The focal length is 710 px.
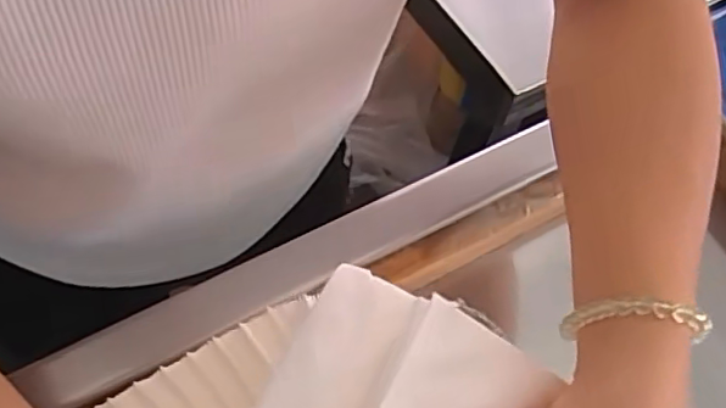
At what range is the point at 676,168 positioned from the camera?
0.978 feet

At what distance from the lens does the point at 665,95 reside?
12.15 inches

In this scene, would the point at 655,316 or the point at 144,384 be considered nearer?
the point at 655,316

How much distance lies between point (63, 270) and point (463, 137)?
427 mm

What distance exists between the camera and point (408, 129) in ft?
3.05

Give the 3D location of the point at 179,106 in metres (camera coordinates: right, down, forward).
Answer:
(-0.081, -0.043, 0.312)

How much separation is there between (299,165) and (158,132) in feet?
0.49

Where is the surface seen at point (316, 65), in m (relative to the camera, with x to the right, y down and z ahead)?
(-0.023, -0.066, 0.344)

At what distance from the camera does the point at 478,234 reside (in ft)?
1.48

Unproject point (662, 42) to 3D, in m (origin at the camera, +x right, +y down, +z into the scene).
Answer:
(0.129, -0.070, 0.316)

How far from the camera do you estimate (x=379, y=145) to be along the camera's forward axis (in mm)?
942

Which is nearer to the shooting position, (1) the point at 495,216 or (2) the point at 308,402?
(2) the point at 308,402

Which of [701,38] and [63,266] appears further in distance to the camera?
[63,266]

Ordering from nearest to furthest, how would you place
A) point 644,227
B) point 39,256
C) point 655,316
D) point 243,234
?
point 655,316
point 644,227
point 39,256
point 243,234

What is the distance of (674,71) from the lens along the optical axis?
1.023 ft

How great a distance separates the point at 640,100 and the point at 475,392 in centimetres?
14.4

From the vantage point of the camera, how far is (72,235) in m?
0.40

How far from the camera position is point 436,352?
0.27 m

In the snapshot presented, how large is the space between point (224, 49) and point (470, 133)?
18.35 inches

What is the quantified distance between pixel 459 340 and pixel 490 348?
14mm

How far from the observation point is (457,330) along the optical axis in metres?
0.28

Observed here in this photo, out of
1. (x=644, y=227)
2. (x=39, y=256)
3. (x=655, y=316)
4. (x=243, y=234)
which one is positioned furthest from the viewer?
(x=243, y=234)
